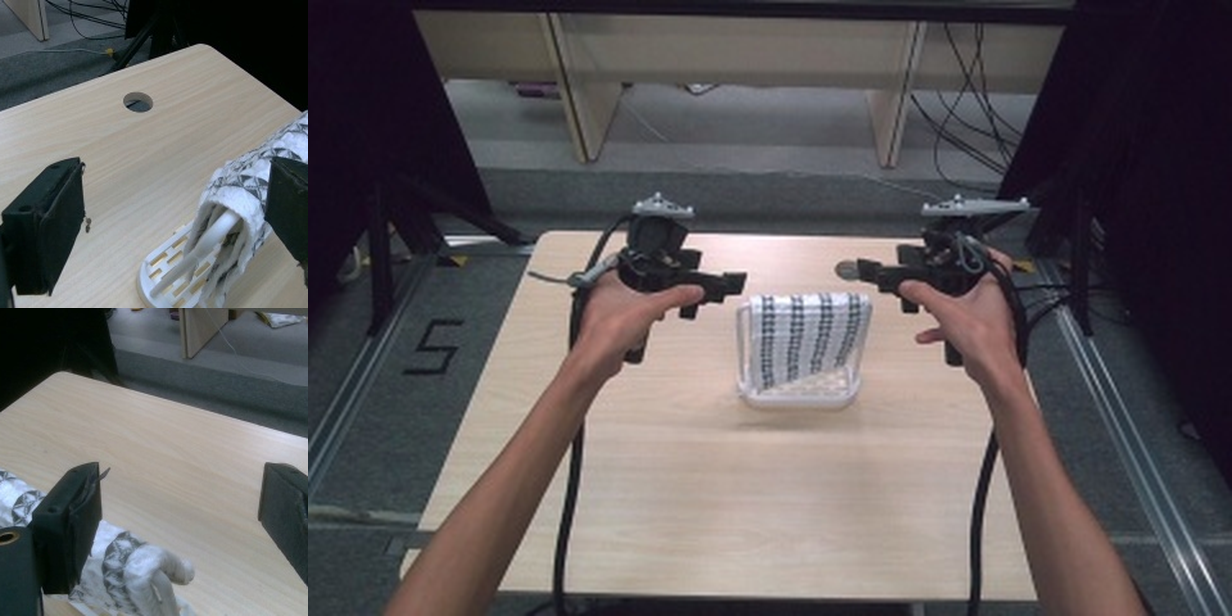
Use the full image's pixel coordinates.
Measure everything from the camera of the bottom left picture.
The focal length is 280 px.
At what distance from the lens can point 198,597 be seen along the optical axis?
295mm

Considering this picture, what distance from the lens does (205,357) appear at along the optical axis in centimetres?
169.2

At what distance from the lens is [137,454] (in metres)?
0.444

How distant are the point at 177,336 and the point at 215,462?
1.724 metres

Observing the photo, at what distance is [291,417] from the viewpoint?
127.1cm

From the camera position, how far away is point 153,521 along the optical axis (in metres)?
0.362

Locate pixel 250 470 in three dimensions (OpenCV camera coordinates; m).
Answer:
(0.136, 0.012, 0.392)

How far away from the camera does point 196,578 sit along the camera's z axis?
308 millimetres

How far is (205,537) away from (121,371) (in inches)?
62.39

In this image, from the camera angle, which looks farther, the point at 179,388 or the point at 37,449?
the point at 179,388

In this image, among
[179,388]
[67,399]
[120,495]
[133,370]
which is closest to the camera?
[120,495]

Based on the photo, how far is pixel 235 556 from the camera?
31.8 cm

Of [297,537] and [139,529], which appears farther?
[139,529]

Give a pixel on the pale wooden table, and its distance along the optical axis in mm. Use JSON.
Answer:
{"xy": [191, 448], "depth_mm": 435}

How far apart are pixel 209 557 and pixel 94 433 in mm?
291

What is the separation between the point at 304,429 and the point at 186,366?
30.36 inches

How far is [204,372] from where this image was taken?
1.593 m

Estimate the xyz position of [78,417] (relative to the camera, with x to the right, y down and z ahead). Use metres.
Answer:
(-0.142, -0.084, 0.529)
